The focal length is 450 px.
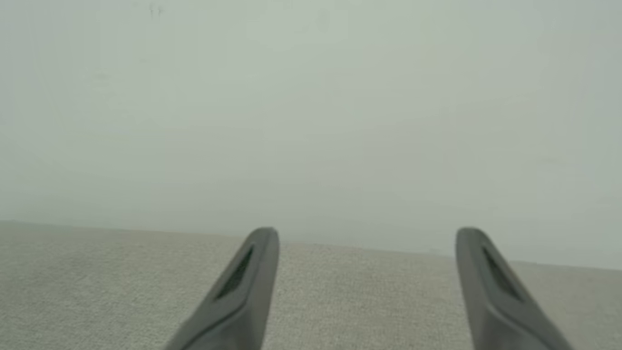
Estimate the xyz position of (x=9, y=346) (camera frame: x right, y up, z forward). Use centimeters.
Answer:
(-22.7, -13.0, 34.3)

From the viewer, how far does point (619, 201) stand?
572 mm

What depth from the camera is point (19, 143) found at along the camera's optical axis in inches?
30.56

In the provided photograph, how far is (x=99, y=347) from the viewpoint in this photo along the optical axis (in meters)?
0.337

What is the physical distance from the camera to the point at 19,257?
0.491 m

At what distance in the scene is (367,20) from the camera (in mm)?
588

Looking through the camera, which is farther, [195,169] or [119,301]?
[195,169]

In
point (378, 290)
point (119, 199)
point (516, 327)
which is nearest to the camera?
point (516, 327)

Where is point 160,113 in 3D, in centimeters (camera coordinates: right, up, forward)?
(-22.0, 9.0, 69.7)

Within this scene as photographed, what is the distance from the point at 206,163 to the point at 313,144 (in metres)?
0.173

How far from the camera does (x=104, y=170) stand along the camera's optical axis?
2.465ft

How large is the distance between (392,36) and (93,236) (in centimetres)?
44.5

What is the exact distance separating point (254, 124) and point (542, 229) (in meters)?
0.450

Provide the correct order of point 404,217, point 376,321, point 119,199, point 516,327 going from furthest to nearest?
point 119,199, point 404,217, point 376,321, point 516,327

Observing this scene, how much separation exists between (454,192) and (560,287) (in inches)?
9.47

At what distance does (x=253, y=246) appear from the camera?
0.337ft

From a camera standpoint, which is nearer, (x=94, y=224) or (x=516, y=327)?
(x=516, y=327)

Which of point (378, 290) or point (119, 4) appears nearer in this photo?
point (378, 290)

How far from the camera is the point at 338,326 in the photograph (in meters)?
0.348

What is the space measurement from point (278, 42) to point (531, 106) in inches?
13.77

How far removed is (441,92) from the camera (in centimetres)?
59.0

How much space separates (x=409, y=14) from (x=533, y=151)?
0.814 feet

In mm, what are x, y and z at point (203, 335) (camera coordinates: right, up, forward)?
(-19, -29, 80)
